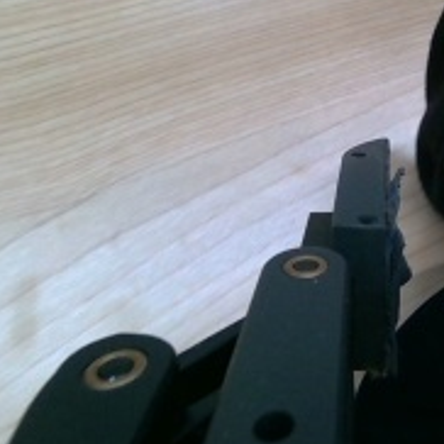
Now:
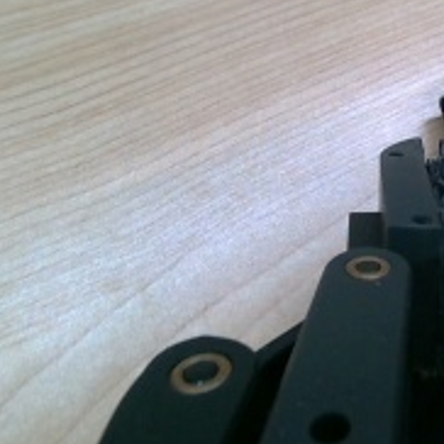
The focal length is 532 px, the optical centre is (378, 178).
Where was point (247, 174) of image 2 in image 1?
[170, 125]
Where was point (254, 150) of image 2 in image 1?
[179, 105]
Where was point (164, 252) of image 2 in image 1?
[85, 184]
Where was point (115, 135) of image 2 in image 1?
[55, 83]
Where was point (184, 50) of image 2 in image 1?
[126, 17]
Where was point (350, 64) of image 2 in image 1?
[275, 41]
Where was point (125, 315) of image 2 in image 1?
[42, 234]
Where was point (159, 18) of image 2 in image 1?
out of view
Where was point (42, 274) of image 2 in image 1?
out of view
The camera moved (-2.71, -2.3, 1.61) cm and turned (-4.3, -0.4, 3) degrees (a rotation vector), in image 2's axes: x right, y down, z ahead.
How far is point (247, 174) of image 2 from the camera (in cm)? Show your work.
Match in image 1: (170, 125)
Lens distortion: small
Corrected for the turn = (170, 125) rotated by (4.3, 0.4, -3) degrees = (169, 96)
Shift in x = 169 - 247 = -78 px
Pixels from centre = 169 - 378 = -209 px
Depth = (focal length * move right - pixels from centre * move ahead) / shift = (532 * (-2.71) - (-209) * 1.61) / (-78) = (-1441.72 - (-336.49)) / (-78) = -1105.23 / (-78) = 14.2 cm
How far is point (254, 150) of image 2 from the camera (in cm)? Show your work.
Match in image 1: (179, 105)
Lens distortion: small
Corrected for the turn = (179, 105) rotated by (4.3, 0.4, -3) degrees = (176, 75)
Shift in x = 176 - 254 = -78 px
Pixels from centre = 176 - 378 = -202 px
Depth = (focal length * move right - pixels from centre * move ahead) / shift = (532 * (-2.71) - (-202) * 1.61) / (-78) = (-1441.72 - (-325.22)) / (-78) = -1116.5 / (-78) = 14.3 cm
